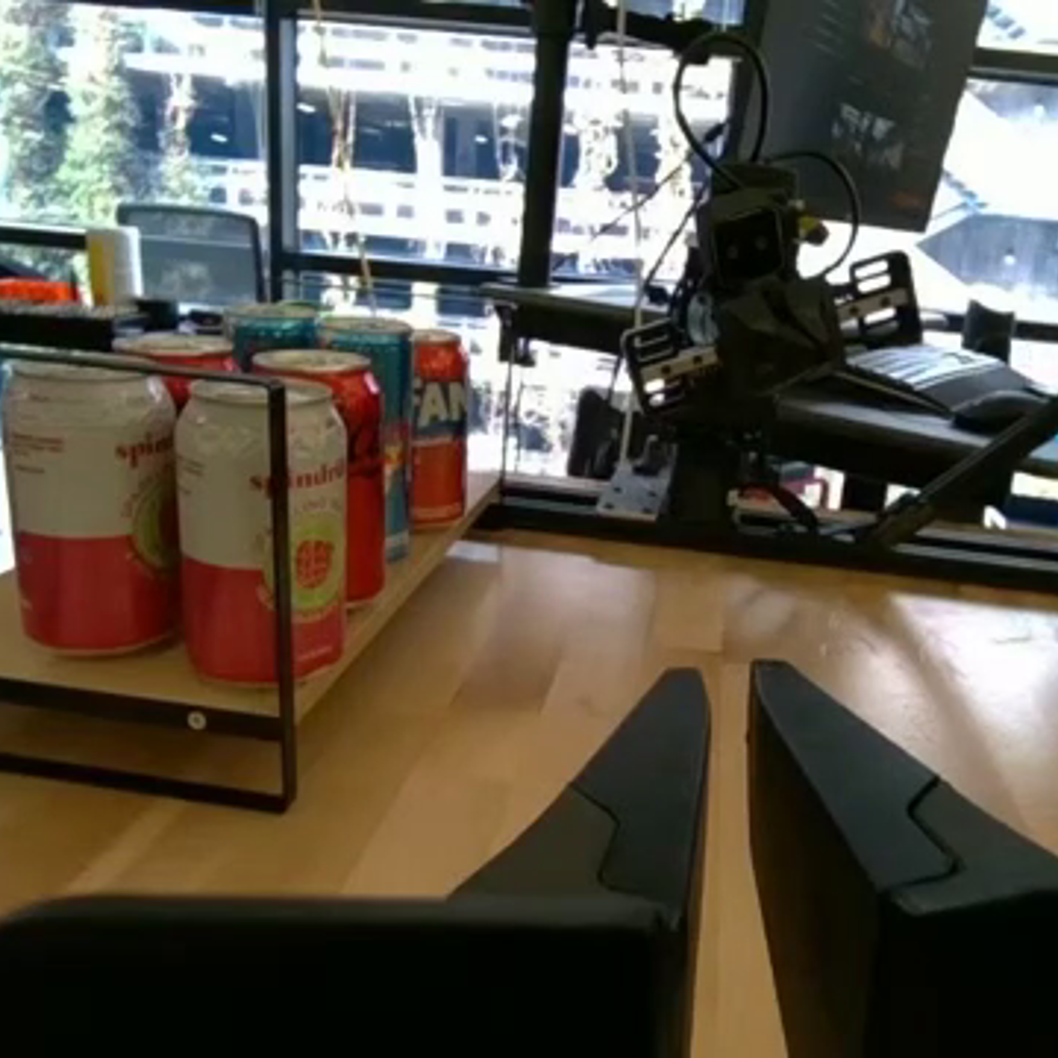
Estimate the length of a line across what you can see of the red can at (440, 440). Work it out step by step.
Actual span ~ 12.1 cm
Endpoints: (440, 330), (440, 524)
Span in the image = 524 - 330 = 194 px
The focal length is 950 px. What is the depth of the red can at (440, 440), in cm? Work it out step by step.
Depth = focal length * actual span / span in the image = 950 * 12.1 / 194 = 59.3 cm
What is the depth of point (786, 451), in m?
0.99
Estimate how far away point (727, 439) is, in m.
0.75
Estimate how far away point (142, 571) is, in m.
0.40
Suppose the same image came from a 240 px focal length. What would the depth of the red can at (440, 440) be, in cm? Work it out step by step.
Depth = focal length * actual span / span in the image = 240 * 12.1 / 194 = 15.0 cm
